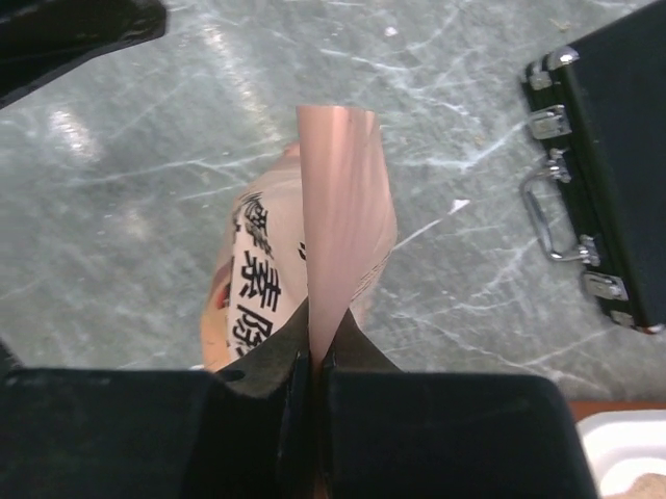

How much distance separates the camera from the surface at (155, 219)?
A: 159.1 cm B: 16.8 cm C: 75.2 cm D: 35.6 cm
D
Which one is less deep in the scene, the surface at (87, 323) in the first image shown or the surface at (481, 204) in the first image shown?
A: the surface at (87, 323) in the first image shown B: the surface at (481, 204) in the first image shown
A
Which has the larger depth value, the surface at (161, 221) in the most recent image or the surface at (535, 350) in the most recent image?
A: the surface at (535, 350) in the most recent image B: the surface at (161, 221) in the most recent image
A
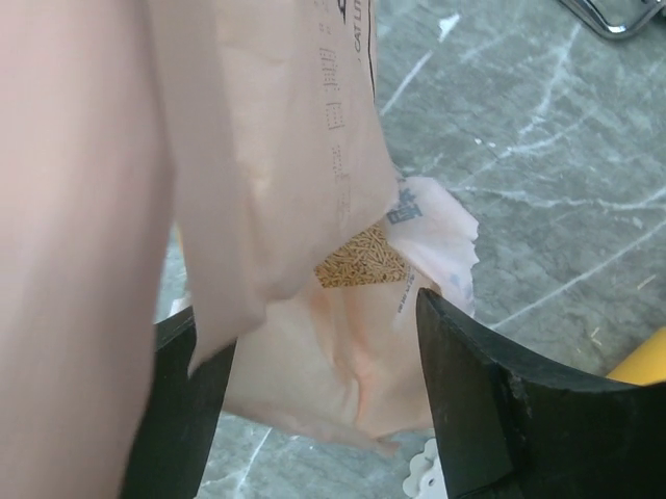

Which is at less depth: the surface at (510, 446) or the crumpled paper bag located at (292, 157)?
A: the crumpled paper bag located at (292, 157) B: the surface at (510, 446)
B
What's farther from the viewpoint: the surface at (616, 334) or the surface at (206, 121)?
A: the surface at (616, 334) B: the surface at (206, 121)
A
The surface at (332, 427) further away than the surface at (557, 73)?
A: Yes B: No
B
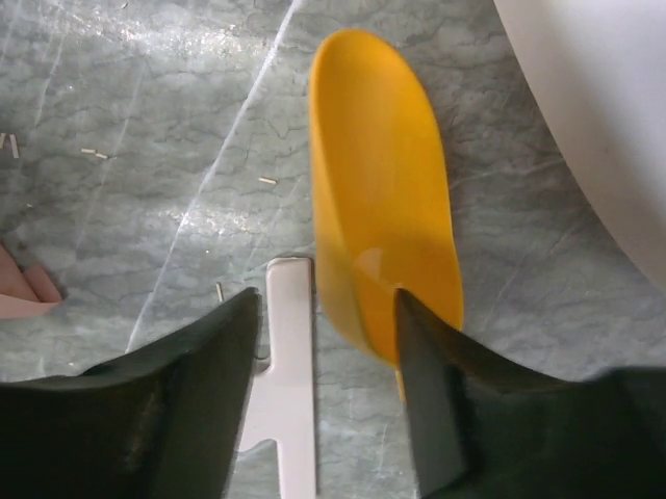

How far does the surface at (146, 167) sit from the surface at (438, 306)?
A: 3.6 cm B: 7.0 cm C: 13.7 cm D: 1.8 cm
C
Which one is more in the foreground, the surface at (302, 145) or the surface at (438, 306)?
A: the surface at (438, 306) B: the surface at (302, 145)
A
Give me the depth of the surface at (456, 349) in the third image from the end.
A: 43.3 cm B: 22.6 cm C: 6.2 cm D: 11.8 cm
A
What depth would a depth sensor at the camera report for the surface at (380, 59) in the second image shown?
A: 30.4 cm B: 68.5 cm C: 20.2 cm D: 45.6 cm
A
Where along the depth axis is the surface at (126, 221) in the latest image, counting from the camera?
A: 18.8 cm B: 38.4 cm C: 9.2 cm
A
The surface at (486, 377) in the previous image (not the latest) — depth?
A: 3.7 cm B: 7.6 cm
B
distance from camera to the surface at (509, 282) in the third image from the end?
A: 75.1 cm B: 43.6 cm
B
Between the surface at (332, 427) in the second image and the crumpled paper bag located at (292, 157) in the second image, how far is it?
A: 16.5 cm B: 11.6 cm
B
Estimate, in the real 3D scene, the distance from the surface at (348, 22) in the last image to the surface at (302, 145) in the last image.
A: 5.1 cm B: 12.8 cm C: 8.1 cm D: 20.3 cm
A
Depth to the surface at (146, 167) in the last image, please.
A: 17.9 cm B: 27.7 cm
A
